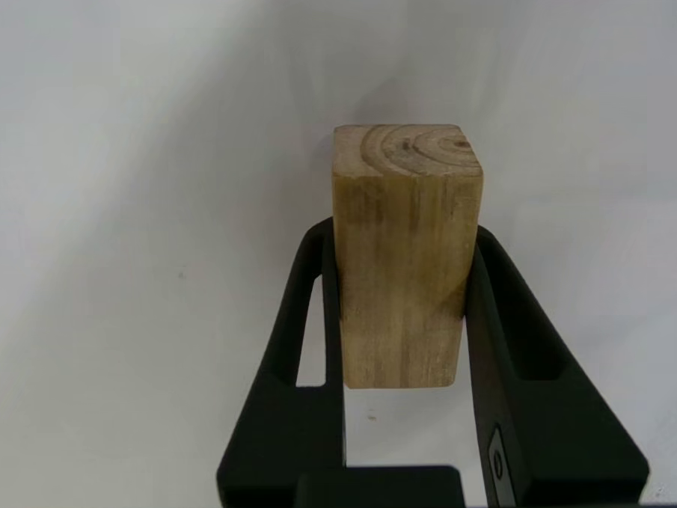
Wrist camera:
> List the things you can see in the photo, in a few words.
Wooden block, black gripper fingers, white surface
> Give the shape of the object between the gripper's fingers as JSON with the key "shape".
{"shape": "rectangular block"}
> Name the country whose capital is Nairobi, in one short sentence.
Nairobi is the capital of Kenya.
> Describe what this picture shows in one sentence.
A black two-fingered gripper holds a light brown wooden block over a plain white surface.
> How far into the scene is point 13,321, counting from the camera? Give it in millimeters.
161
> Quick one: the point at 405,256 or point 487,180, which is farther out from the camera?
point 487,180
